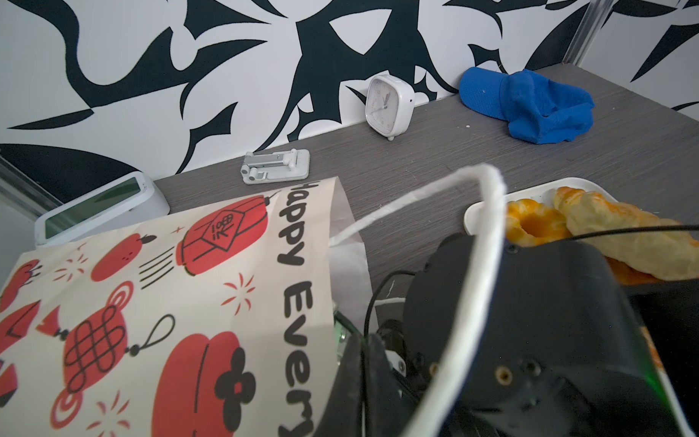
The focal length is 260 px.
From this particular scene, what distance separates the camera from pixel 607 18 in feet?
1.814

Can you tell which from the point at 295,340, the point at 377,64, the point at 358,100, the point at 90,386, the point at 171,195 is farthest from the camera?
the point at 358,100

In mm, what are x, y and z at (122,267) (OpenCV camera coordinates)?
(-151, 30, 179)

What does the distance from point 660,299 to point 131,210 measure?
1.679 feet

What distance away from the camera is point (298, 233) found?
0.491 feet

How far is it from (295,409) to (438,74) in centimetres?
62.5

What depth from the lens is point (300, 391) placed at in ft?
0.336

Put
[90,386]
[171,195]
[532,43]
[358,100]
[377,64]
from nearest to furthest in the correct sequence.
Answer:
[90,386] < [171,195] < [377,64] < [358,100] < [532,43]

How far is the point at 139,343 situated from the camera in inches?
5.64

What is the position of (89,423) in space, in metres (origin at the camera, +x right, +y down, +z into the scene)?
(-0.121, 0.088, 0.130)

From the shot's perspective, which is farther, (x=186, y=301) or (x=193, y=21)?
(x=193, y=21)

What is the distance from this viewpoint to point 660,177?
0.370 meters

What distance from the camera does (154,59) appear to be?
380 millimetres

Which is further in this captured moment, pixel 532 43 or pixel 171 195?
pixel 532 43

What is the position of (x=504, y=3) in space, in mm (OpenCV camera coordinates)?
(324, -421, 493)

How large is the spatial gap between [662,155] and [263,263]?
0.641m

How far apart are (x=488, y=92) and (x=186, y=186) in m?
0.601

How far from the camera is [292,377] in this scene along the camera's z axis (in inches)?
4.17

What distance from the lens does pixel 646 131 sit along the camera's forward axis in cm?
43.4

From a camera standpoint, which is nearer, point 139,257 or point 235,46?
point 139,257

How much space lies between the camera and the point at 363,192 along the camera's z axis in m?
0.410

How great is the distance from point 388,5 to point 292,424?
545 mm

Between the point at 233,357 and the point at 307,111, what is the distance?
0.469 metres
